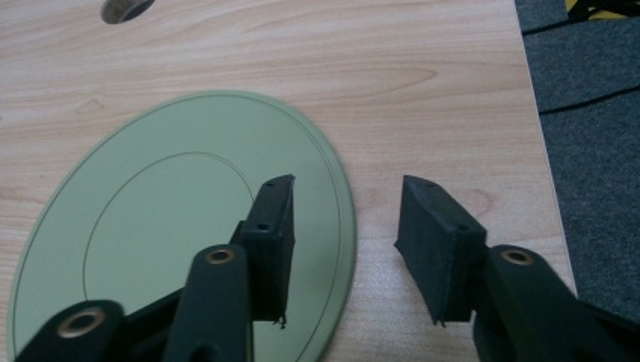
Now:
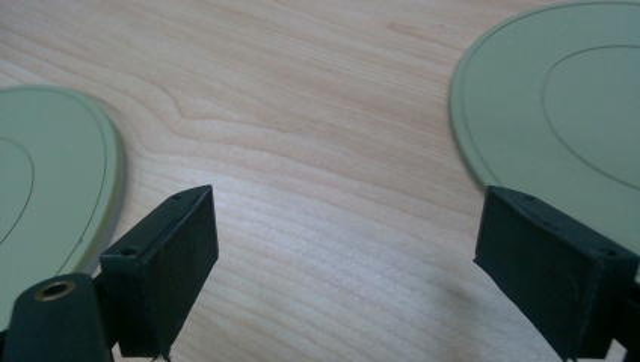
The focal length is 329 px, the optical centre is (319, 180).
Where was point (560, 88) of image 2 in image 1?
[109, 231]
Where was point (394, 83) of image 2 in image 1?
out of view
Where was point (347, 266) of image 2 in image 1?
out of view
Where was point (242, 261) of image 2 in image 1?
out of view
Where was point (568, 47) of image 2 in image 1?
[127, 174]
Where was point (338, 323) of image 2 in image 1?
out of view
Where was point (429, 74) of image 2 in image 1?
[18, 246]
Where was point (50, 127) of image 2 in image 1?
out of view
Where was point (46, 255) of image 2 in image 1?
out of view
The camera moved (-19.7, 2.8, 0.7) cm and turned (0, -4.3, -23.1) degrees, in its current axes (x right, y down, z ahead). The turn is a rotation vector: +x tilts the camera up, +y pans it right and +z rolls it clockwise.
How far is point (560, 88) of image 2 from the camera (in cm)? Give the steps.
In image 1: (109, 231)
Lens distortion: small
With the camera's turn undone = (109, 231) rotated by (0, 4.3, 23.1) degrees = (139, 151)
Shift in x = 139 - 560 = -421 px
Pixels from centre = 139 - 319 = -180 px
Depth = (focal length * move right - pixels from centre * move ahead) / shift = (329 * (-19.7) - (-180) * 0.7) / (-421) = (-6481.3 - (-126)) / (-421) = -6355.3 / (-421) = 15.1 cm
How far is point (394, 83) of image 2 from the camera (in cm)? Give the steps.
In image 1: out of view, so can't triangulate
Estimated depth ~ 16.8 cm
